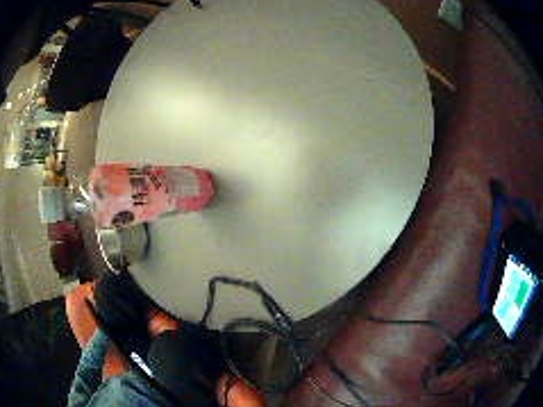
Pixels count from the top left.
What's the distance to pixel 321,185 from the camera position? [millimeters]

177

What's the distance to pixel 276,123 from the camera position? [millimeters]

186

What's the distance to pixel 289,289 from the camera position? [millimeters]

205

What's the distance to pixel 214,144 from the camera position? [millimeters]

219

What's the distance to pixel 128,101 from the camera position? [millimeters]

289

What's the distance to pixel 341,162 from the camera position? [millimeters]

167

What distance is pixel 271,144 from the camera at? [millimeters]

191

